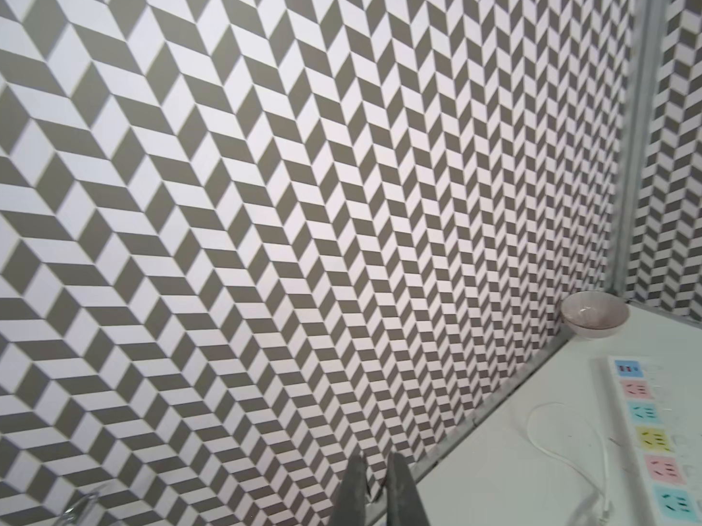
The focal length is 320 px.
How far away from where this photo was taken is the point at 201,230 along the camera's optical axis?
290mm

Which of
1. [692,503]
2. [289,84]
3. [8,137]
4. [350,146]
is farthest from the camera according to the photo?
[692,503]

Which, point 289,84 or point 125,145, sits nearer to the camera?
point 125,145

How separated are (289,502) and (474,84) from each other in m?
0.57

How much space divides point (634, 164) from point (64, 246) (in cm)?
86.8

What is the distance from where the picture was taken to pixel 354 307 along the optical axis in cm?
40.3

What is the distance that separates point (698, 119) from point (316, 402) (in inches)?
28.83

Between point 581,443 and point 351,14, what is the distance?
64.8cm

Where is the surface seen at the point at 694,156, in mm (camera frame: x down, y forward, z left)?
(-172, 550, -584)

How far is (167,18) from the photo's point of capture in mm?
242

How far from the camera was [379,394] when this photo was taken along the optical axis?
0.48 meters

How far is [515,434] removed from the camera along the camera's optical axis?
21.87 inches

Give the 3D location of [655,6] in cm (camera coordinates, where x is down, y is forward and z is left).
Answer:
(-37.0, 50.3, -46.5)

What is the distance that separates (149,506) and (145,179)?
32.5 cm

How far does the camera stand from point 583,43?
0.47 metres

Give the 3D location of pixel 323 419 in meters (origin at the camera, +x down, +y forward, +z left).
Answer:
(0.201, 0.435, 0.037)

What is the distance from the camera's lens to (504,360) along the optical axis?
0.63 metres

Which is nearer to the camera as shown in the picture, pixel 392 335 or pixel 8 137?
pixel 8 137

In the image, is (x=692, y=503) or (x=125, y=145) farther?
(x=692, y=503)

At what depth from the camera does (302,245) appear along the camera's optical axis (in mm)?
344

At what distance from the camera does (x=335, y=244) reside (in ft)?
1.19

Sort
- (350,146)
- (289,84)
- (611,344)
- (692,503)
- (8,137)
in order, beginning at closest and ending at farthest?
(8,137)
(289,84)
(350,146)
(692,503)
(611,344)

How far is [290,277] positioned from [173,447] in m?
0.21
